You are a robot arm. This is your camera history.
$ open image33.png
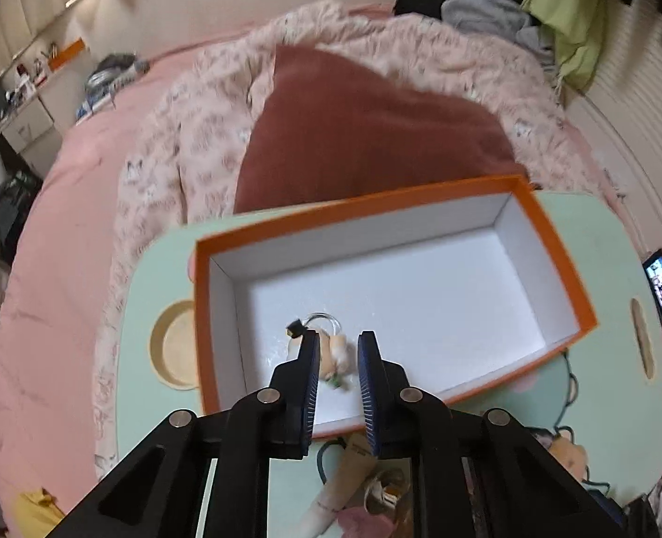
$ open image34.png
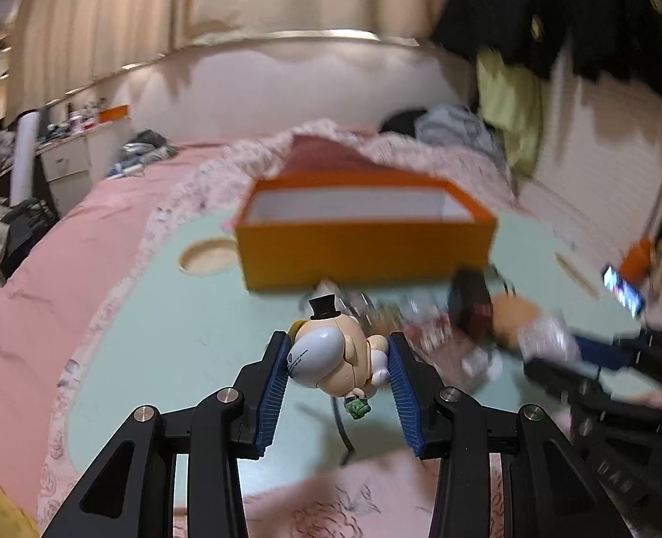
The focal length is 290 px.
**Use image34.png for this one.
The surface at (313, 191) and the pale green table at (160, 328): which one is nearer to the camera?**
pale green table at (160, 328)

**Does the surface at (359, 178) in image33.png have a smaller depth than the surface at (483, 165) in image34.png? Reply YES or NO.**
YES

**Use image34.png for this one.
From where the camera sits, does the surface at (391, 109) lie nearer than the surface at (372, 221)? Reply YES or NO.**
NO

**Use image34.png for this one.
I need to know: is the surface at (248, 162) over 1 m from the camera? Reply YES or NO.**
NO

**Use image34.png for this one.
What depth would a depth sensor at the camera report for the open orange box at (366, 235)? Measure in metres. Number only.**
0.230

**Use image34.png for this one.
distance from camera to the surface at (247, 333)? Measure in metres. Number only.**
0.213

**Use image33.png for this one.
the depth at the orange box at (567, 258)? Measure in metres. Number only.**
0.146

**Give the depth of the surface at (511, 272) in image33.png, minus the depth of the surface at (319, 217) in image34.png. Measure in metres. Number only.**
-0.134

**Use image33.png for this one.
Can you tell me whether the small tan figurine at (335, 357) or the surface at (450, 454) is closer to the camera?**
surface at (450, 454)

